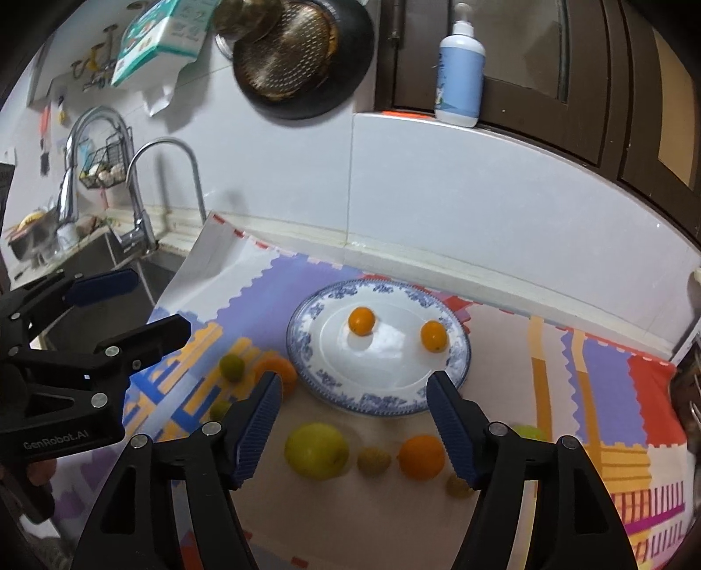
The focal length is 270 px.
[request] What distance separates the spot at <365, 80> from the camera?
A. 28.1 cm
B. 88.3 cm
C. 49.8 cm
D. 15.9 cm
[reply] A. 28.1 cm
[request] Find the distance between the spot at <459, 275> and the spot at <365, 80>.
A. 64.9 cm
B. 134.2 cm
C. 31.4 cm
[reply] C. 31.4 cm
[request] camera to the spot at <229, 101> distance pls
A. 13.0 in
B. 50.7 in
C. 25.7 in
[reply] A. 13.0 in
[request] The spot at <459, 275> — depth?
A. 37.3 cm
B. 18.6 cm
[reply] A. 37.3 cm
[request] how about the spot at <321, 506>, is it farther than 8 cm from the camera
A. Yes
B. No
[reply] A. Yes
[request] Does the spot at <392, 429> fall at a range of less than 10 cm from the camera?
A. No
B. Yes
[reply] A. No
